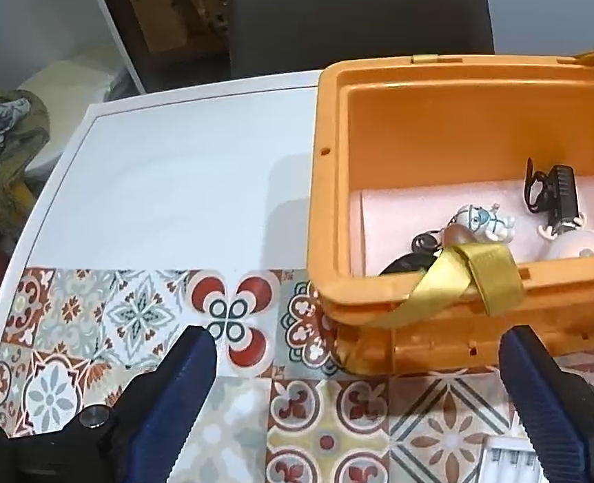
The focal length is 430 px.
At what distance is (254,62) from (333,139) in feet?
1.271

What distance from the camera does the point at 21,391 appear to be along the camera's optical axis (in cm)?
36.3

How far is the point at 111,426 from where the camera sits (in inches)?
3.05

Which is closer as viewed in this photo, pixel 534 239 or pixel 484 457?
pixel 484 457

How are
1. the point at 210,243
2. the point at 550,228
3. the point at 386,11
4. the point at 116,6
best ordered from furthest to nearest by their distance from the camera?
1. the point at 116,6
2. the point at 386,11
3. the point at 210,243
4. the point at 550,228

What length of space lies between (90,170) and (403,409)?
47.8 centimetres

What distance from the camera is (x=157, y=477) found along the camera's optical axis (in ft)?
0.262

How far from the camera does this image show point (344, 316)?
0.714 ft

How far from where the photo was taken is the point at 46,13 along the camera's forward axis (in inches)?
46.81

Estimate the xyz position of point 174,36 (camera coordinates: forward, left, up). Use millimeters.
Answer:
(1057, 359, 563)

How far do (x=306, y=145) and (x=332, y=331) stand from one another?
21.9 centimetres

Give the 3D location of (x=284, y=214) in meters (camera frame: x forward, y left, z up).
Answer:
(0.415, 0.012, 0.026)

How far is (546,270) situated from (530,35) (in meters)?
0.902

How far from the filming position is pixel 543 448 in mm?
77

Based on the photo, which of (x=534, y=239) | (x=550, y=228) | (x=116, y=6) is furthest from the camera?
(x=116, y=6)

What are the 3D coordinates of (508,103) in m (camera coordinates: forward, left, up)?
(0.292, -0.164, 0.109)

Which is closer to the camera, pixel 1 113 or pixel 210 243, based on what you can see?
pixel 210 243

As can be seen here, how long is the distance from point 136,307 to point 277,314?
14.5cm

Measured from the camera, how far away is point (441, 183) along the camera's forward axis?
0.377 metres

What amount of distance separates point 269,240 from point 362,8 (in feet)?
1.184

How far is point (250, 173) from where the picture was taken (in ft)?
1.497

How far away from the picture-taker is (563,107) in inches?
11.21

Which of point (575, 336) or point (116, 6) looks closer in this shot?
point (575, 336)
